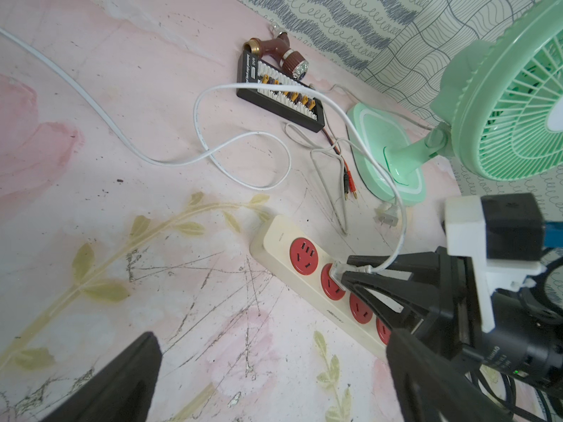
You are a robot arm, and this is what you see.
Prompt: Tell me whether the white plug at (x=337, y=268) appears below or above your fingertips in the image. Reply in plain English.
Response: The white plug at (x=337, y=268) appears above the fingertips in the image.

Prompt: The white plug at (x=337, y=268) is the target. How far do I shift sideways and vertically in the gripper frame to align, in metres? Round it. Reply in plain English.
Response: Aligning the claw with the white plug at (x=337, y=268) in the gripper's frame takes 0.07 m right and 0.08 m down.

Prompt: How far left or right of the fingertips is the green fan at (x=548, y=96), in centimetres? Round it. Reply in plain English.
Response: To be in line with the green fan at (x=548, y=96), the fingertips should slide 31 cm right.

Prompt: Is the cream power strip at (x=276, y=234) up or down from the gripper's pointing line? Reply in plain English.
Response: In gripper coordinates, pointing straight at the cream power strip at (x=276, y=234) requires the gripper to move down.

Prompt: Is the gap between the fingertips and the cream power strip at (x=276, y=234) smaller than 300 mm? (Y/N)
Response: Y

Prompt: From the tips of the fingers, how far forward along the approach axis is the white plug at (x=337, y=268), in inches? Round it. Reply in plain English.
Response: Along the tool axis, the white plug at (x=337, y=268) sits beyond the tool tip by 6 in.

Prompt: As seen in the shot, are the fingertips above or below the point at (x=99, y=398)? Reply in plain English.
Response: The fingertips appear above the point at (x=99, y=398) in the shot.

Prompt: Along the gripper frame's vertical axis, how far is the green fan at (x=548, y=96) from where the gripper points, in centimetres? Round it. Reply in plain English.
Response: The up/down offset of the green fan at (x=548, y=96) from the tool axis, in the gripper frame, is 7 cm up.

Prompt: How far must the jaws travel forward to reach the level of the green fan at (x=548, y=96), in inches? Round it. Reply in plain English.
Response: The axial distance from the jaws to the green fan at (x=548, y=96) is 9 in.

